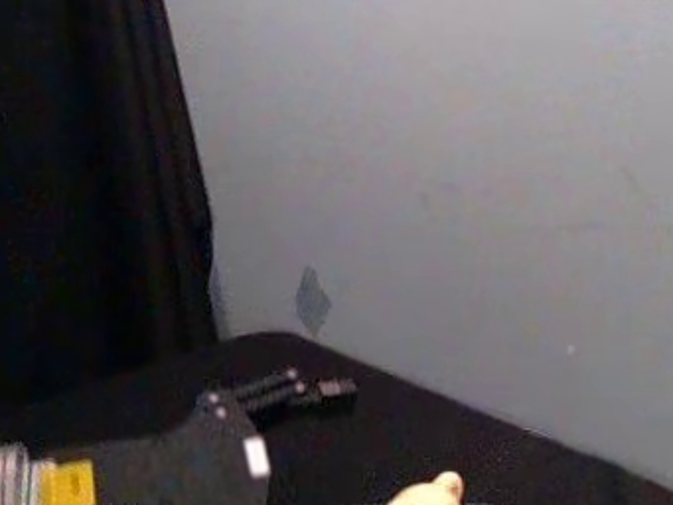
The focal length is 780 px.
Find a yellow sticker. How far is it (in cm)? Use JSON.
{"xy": [66, 488], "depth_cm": 31.3}
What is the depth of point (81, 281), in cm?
94.4
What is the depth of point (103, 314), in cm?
96.5
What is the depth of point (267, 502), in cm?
31.8
